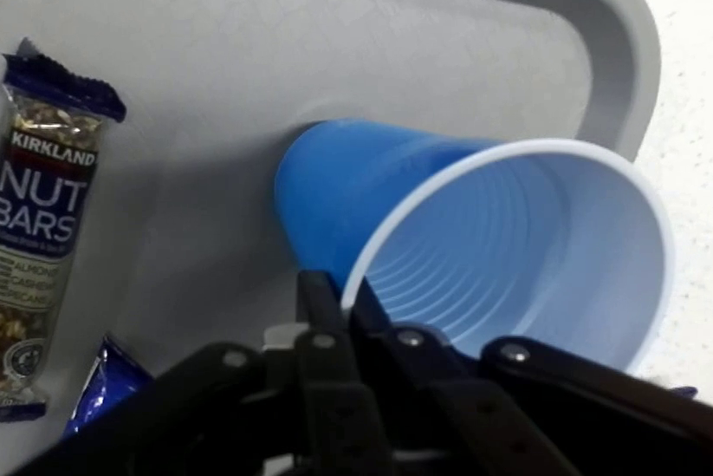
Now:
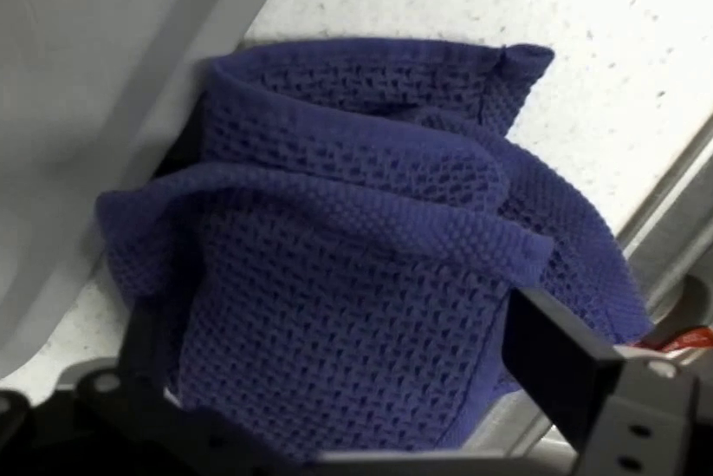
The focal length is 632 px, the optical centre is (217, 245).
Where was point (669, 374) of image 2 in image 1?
on the gripper
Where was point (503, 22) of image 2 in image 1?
[650, 364]
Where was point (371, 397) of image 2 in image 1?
out of view
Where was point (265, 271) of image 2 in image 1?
out of view
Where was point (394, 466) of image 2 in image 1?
on the gripper
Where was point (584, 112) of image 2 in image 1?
out of view
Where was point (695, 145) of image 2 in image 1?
out of view
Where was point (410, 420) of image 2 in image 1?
out of view
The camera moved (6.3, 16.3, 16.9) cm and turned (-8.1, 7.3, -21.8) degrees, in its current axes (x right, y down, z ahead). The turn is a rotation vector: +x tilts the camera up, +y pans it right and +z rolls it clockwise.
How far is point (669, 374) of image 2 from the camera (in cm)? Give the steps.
Match in image 1: it moves with the camera, so can't triangulate
Depth ≈ 11.2 cm
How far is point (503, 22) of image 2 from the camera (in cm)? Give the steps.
Match in image 1: (650, 364)
Lens distortion: small
With the camera's turn undone = (650, 364) rotated by (8.1, -7.3, 21.8) degrees = (481, 393)
Shift in y = 393 - 22 = 371 px
Pixels from centre = 393 - 245 = 148 px
Depth = (focal length * move down - pixels from centre * move ahead) / shift = (632 * 16.3 - 148 * 16.9) / 371 = (10301.6 - 2501.2) / 371 = 7800.4 / 371 = 21.0 cm
